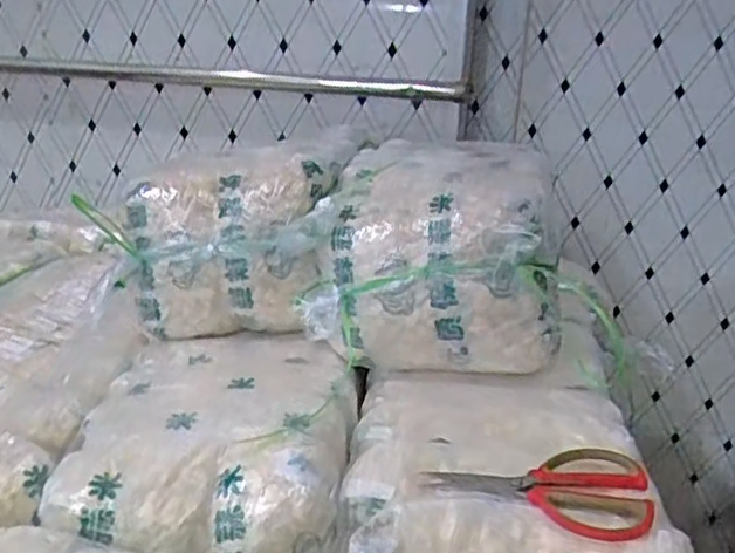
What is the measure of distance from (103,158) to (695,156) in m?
1.301

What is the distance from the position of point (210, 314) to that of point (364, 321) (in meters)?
0.199

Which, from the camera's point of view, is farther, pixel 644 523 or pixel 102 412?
pixel 102 412

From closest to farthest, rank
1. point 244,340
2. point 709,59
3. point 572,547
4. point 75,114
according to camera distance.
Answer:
point 572,547, point 244,340, point 709,59, point 75,114

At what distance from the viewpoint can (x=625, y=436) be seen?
71.0 cm

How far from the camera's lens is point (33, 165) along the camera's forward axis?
5.740 ft

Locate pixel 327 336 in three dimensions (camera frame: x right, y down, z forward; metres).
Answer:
(-0.046, 0.068, 0.831)

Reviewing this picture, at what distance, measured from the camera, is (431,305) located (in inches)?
30.24

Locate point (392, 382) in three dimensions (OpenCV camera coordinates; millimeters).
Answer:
(28, 117, 810)

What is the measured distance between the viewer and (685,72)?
4.535 feet

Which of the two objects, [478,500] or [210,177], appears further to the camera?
[210,177]

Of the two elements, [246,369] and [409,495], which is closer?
[409,495]

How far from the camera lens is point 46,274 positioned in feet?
3.591

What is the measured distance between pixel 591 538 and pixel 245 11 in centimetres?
128.8

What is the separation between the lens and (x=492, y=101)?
165.2 cm

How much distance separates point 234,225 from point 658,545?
1.758ft

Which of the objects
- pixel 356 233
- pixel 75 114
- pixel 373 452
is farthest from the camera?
pixel 75 114

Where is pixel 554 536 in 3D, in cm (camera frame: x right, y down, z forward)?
(14.8, 20.6, 58.6)

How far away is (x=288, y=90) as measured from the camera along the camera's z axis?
4.947 feet

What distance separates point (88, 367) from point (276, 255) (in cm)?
24.8

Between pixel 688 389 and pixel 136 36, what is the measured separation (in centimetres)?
147.4

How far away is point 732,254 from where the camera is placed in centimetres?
159.0

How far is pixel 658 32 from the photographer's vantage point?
146.3 centimetres
